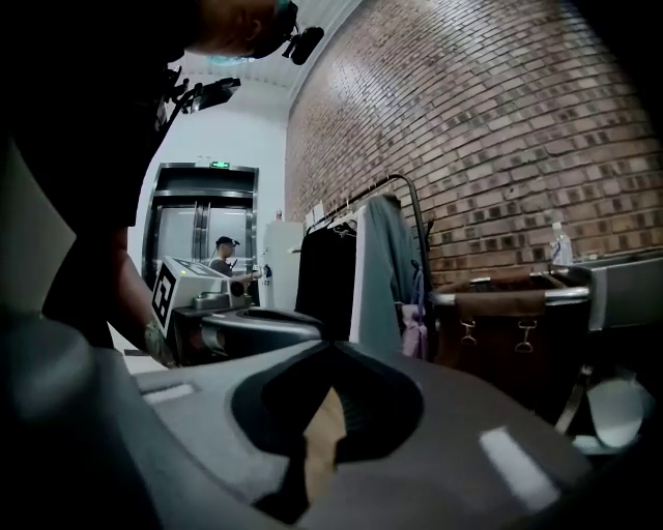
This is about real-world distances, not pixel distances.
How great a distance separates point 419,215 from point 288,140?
3.650 m

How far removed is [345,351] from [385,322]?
0.322 metres

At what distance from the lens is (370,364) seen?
0.072 metres

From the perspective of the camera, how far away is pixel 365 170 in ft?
3.373

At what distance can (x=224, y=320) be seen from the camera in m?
0.111

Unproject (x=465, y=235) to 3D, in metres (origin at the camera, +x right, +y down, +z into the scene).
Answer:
(0.558, -0.126, 0.542)

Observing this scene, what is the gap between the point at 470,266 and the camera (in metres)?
0.530

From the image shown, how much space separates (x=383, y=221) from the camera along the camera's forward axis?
1.608 feet

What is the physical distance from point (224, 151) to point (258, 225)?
1.718 meters

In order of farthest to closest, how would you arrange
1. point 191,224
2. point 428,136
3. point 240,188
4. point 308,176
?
point 240,188 → point 191,224 → point 308,176 → point 428,136

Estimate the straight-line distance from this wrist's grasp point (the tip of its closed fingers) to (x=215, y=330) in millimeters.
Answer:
92

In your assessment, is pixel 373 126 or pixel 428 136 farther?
pixel 373 126

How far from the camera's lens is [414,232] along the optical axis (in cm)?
75.6

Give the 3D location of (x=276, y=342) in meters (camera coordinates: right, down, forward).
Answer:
(-0.043, 0.058, 0.107)

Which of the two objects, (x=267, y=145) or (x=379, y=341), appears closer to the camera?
(x=379, y=341)

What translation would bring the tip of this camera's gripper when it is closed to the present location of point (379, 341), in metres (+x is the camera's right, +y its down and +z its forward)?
(0.128, 0.146, 0.273)

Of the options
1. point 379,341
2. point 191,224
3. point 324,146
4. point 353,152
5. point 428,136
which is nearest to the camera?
point 379,341

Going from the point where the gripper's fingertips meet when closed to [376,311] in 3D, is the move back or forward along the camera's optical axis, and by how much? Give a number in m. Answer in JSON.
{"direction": "forward", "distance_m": 0.286}

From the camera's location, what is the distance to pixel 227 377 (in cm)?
4.6

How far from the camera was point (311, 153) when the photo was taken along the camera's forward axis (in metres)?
1.805

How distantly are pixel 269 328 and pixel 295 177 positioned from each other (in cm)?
269.7

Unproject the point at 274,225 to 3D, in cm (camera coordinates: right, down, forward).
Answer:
(-74.1, -50.0, 184.7)

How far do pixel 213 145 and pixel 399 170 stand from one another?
355.3 centimetres

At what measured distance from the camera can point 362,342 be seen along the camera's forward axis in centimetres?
42.0

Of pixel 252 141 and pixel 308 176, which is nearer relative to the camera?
pixel 308 176

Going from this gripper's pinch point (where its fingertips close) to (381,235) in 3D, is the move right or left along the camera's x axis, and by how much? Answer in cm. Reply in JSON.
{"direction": "right", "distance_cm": 15.2}

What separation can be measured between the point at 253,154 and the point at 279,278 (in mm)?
2682
